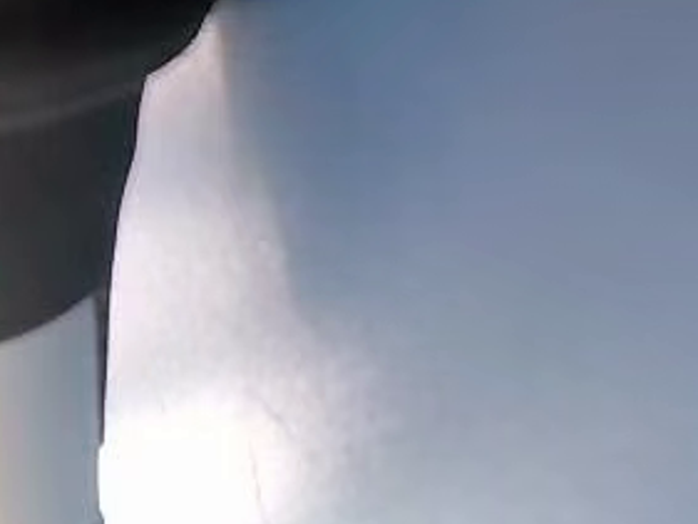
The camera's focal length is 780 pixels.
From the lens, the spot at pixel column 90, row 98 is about 7.3 centimetres away.
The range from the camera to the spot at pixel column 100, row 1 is 7.2 centimetres.
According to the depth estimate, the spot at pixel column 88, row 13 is 7.1 centimetres from the camera.
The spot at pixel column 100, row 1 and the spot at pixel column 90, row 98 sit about 0.9 centimetres from each other.
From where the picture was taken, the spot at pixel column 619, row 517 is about 10.3 centimetres away.
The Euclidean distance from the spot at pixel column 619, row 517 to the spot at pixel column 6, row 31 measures 9.0 centimetres.
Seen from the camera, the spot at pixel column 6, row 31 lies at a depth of 6.7 centimetres.
